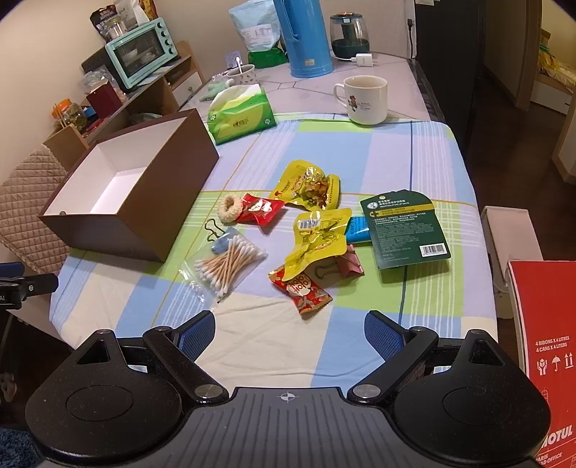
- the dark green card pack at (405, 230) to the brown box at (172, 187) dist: 34 centimetres
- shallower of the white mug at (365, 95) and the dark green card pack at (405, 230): The dark green card pack
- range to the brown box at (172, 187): 39 centimetres
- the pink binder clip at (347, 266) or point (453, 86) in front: The pink binder clip at (347, 266)
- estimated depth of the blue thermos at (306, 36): 57 centimetres
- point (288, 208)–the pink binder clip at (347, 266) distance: 14 centimetres
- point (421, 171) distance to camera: 38 centimetres
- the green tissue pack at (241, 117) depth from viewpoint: 50 centimetres
